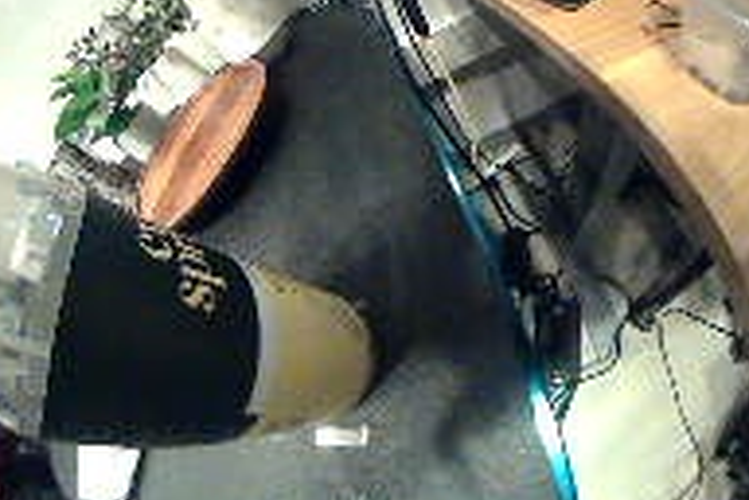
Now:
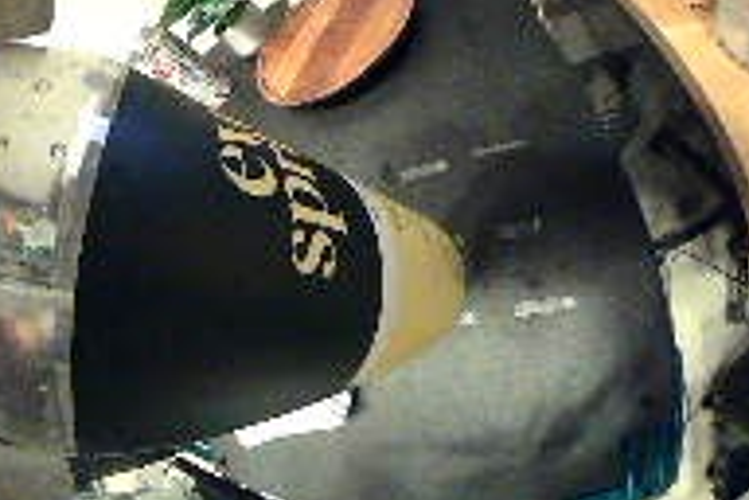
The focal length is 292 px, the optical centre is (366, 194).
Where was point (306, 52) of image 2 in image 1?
[175, 158]
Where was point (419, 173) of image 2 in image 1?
hidden
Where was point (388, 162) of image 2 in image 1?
hidden
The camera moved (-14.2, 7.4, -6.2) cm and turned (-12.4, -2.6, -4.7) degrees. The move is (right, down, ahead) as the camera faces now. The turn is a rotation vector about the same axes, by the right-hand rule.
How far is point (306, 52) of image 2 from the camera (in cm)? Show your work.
Match in image 1: (175, 158)
Lens distortion: too large to triangulate
Depth by eye ≈ 38.6 cm
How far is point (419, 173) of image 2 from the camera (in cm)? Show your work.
Match in image 1: hidden, so can't triangulate
Depth by eye ≈ 28.7 cm
